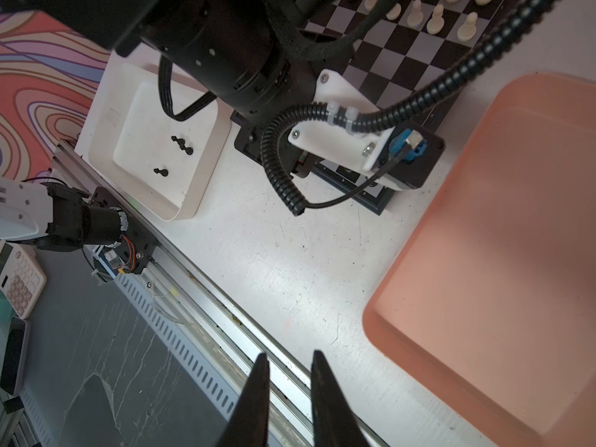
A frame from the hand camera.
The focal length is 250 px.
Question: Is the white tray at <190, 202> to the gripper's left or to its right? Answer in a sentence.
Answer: To reach the white tray at <190, 202>, the hand has to go left.

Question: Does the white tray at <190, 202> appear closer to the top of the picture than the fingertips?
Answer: Yes.

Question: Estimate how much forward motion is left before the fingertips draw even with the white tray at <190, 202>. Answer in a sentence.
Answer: The forward offset of the white tray at <190, 202> from the gripper's fingertips along the gripper's axis is 29.4 centimetres.

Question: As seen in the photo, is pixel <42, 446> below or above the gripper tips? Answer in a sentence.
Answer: Pixel <42, 446> appears below the gripper tips in the photo.

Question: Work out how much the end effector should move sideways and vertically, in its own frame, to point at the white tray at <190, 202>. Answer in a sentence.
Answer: Move the gripper 14.4 centimetres to the left and 5.8 centimetres down.

